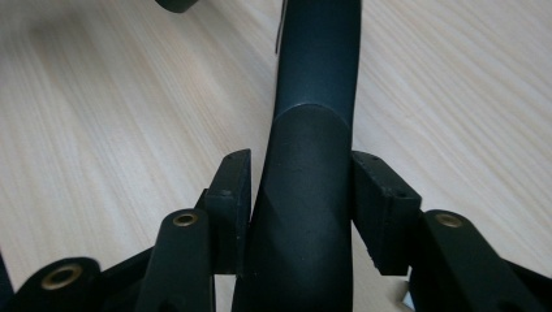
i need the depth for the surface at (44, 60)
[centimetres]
21.3
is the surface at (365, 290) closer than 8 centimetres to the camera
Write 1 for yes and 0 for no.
0
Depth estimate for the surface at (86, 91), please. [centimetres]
20.6
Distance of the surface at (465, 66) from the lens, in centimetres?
21.4
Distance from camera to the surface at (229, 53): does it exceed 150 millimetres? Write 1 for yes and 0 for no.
1
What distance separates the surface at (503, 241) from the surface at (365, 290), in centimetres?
9.4
